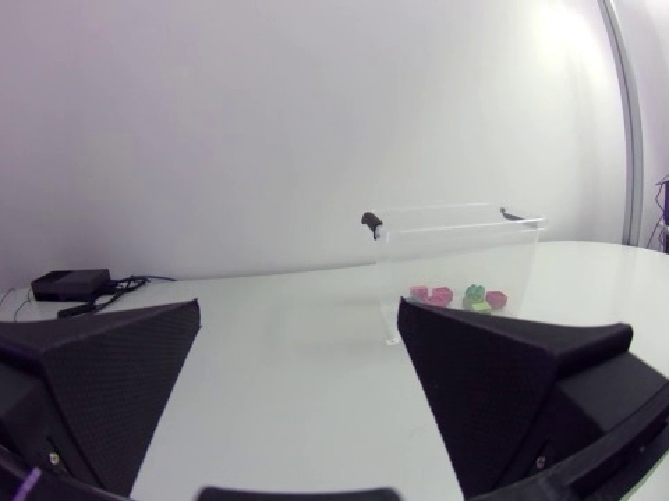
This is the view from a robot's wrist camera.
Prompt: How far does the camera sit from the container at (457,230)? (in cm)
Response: 39.7

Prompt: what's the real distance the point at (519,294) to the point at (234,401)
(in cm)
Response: 45.5

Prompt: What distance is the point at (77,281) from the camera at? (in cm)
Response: 60.3

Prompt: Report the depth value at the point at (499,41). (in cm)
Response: 72.6

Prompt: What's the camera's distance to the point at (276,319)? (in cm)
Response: 56.1

